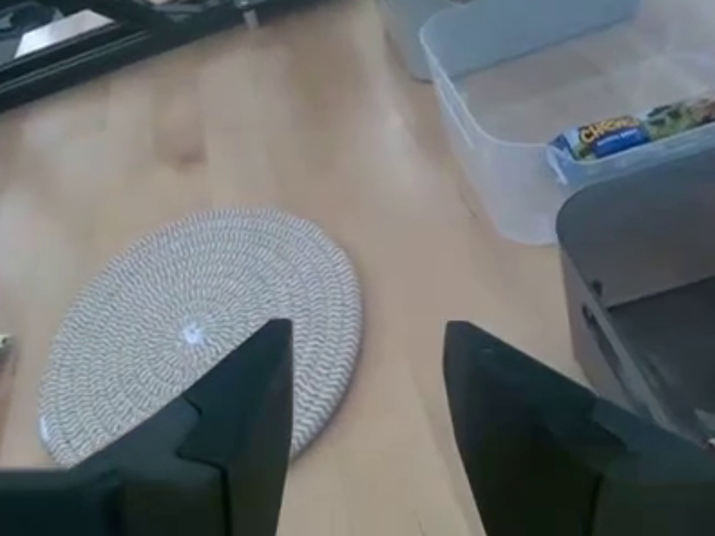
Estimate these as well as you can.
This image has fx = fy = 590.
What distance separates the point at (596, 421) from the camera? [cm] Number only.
7
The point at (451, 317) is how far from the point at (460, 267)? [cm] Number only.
3
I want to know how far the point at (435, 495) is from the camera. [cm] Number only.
26
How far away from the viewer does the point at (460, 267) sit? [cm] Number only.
33
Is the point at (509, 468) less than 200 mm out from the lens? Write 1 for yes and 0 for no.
1
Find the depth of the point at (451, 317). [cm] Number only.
31
